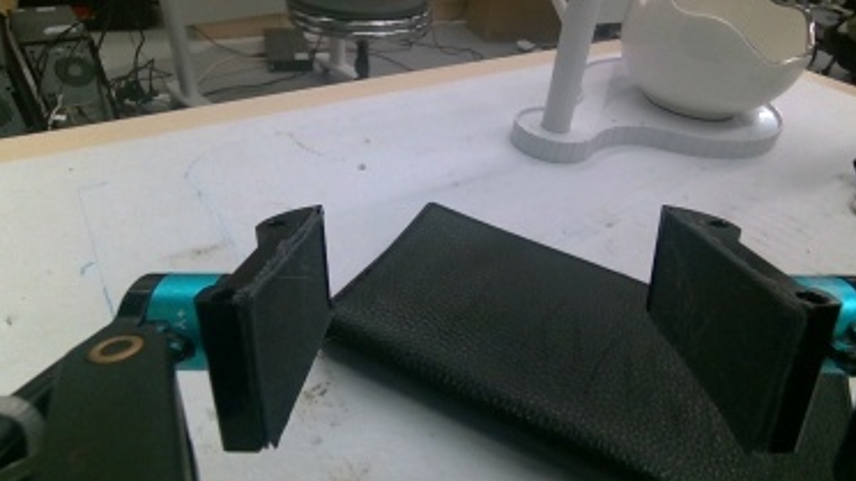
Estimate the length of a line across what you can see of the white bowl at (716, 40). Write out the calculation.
Actual size ≈ 12.1 cm
Opposite edges: (632, 7), (795, 77)
Size in the image = √((795 − 632)² + (77 − 7)²) = 177 px
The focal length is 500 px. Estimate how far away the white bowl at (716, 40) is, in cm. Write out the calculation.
Distance = focal length × actual size ÷ size in the image = 500 × 12.1 ÷ 177 = 34.2 cm
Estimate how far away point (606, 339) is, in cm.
19.1
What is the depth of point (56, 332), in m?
0.19
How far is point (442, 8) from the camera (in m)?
2.57
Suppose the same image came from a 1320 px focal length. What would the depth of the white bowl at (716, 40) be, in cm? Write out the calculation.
Distance = focal length × actual size ÷ size in the image = 1320 × 12.1 ÷ 177 = 90.2 cm
